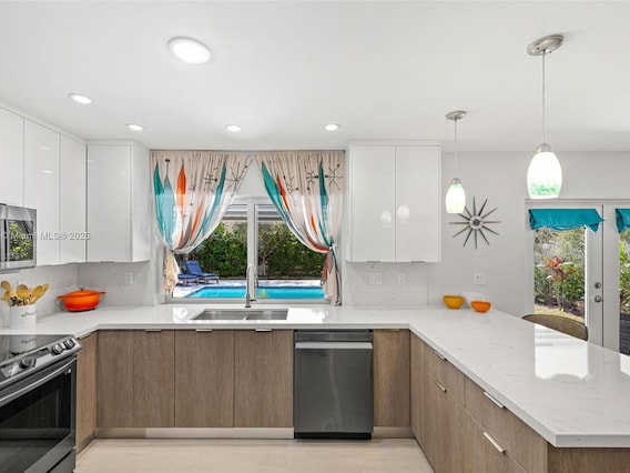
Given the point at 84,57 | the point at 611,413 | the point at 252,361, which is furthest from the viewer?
the point at 252,361

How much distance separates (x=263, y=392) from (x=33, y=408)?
1.36 metres

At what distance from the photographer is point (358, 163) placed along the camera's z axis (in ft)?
9.66

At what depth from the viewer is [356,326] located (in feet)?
8.45

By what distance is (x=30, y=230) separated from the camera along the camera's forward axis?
6.84ft

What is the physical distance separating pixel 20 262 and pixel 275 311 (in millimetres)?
1869

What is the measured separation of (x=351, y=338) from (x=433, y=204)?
1.32 meters

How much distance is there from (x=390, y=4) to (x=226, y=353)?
2.32 m

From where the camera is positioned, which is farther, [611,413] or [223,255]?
[223,255]

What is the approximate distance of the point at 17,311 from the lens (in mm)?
2235

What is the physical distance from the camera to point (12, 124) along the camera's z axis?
2100mm

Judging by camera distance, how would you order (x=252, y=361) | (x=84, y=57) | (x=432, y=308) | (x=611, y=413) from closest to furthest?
(x=611, y=413), (x=84, y=57), (x=252, y=361), (x=432, y=308)

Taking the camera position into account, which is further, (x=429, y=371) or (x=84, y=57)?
(x=429, y=371)

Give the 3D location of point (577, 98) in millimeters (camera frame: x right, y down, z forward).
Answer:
(1551, -818, 2107)

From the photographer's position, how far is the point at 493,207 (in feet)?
10.9

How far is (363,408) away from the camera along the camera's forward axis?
254 centimetres

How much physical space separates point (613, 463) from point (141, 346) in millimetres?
2618

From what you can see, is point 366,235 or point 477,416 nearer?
point 477,416

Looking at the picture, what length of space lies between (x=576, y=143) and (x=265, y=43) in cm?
294

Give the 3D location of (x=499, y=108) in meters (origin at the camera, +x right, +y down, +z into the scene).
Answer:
(1.17, -0.82, 2.25)

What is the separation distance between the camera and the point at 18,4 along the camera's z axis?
122 cm

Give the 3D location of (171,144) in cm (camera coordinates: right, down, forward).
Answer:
(-129, -82, 305)

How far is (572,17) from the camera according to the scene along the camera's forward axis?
1.36 metres
